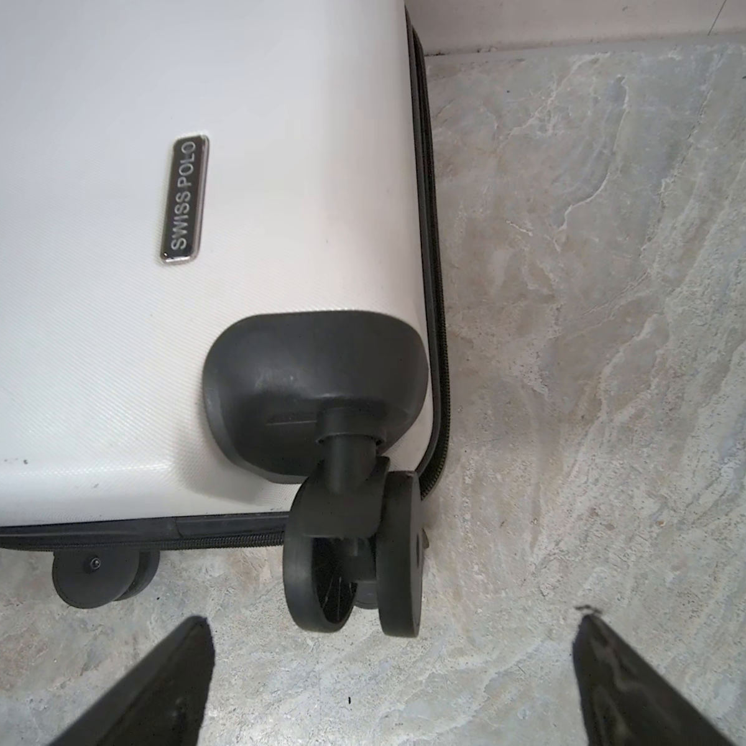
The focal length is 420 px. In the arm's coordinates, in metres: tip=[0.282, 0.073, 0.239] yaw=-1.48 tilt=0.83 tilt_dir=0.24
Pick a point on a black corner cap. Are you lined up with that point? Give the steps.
Black corner cap: at (289, 366)
Where the gripper would land if it went straight down: (397, 621)
Offset right in the image ≈ -0.029 m
Offset up in the image ≈ 0.070 m
Image right, in the arm's axes = (cos(yaw), sin(yaw)) = (cos(-1.48), sin(-1.48)) = (0.091, -0.996)
Image up, in the arm's axes = (-sin(yaw), cos(yaw)) = (0.996, 0.091)
Move = offset right × image right + offset up × image up = -0.029 × (0.091, -0.996) + 0.070 × (0.996, 0.091) = (0.067, 0.035) m
Goal = tip + move = (0.282, 0.073) + (0.067, 0.035) = (0.349, 0.108) m
Length of the move = √(0.067² + 0.035²) = 0.076 m
Lined up (within 0.02 m)? 0.076 ≥ 0.02, so no
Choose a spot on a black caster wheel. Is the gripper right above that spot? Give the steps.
Black caster wheel: at (94, 576)
Where the gripper would land if it went straight down: (397, 621)
Offset right in the image ≈ -0.235 m
Offset up in the image ≈ 0.010 m
Image right, in the arm's axes = (cos(yaw), sin(yaw)) = (cos(-1.48), sin(-1.48)) = (0.091, -0.996)
Image up, in the arm's axes = (-sin(yaw), cos(yaw)) = (0.996, 0.091)
Move = offset right × image right + offset up × image up = -0.235 × (0.091, -0.996) + 0.010 × (0.996, 0.091) = (-0.011, 0.235) m
Goal = tip + move = (0.282, 0.073) + (-0.011, 0.235) = (0.271, 0.308) m
Length of the move = √((-0.011)² + 0.235²) = 0.235 m
Lined up (within 0.02 m)? 0.235 ≥ 0.02, so no
